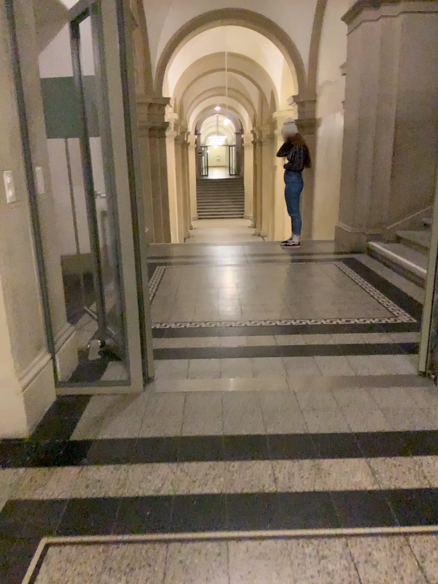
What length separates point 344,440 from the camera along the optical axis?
2.19m

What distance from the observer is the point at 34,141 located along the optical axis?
2.46m

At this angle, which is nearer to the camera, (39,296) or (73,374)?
(39,296)

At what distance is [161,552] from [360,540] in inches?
26.2

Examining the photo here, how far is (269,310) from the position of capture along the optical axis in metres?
4.07

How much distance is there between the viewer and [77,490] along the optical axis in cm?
189

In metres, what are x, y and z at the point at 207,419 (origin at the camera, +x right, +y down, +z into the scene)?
(-0.05, 0.67, 2.39)

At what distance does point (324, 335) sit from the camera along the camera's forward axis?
11.5ft

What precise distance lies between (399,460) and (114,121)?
2014 millimetres

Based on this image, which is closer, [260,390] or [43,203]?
[43,203]

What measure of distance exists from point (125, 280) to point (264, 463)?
1.19 meters

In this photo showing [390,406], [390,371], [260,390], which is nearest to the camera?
[390,406]

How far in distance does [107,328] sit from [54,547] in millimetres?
1973

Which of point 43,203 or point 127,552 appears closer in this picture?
point 127,552

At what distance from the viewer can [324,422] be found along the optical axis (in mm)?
2346

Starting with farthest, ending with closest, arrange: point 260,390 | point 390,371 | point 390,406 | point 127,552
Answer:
point 390,371 > point 260,390 > point 390,406 > point 127,552

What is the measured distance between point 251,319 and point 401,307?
1302mm

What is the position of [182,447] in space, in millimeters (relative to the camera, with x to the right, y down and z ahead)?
(-159, 723, 2156)

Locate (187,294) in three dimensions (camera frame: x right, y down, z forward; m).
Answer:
(-0.29, 0.08, 4.54)

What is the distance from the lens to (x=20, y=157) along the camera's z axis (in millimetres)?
2240

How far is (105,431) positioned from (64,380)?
0.61m

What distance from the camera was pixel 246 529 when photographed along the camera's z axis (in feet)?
5.53

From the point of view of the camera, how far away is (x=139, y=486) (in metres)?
1.91
